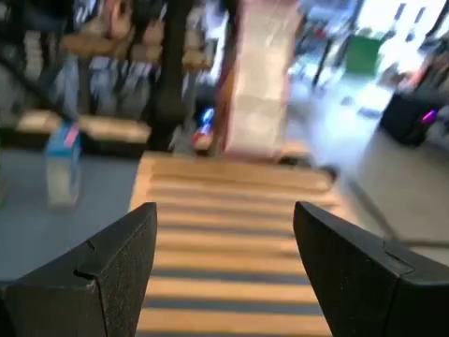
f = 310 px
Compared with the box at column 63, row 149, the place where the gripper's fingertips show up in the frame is lower.
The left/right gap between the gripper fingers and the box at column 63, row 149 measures 9.2 in to the left.
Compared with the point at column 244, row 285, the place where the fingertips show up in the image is higher.
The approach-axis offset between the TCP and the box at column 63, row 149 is 14.7 in.
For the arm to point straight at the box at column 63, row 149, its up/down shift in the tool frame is 3.4 in down.
